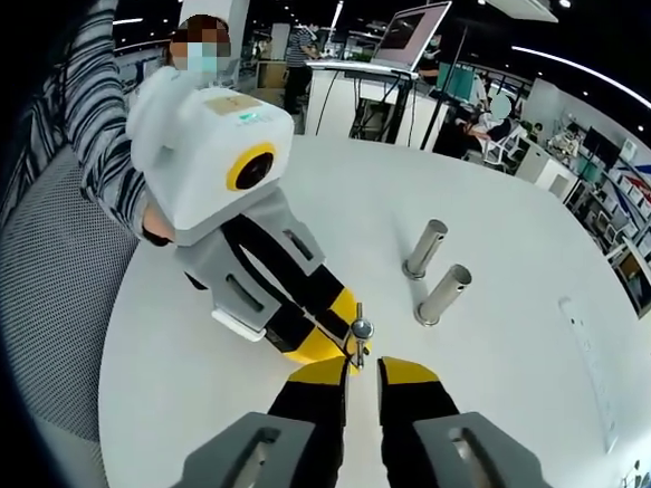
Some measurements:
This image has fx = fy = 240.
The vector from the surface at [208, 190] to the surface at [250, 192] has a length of 3 cm.
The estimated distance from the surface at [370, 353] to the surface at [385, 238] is 14 cm.
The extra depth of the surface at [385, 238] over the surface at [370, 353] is 10 cm.
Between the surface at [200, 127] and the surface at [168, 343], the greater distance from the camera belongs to the surface at [168, 343].
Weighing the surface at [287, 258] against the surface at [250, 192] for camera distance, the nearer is the surface at [250, 192].
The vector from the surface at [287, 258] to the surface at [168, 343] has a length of 13 cm.
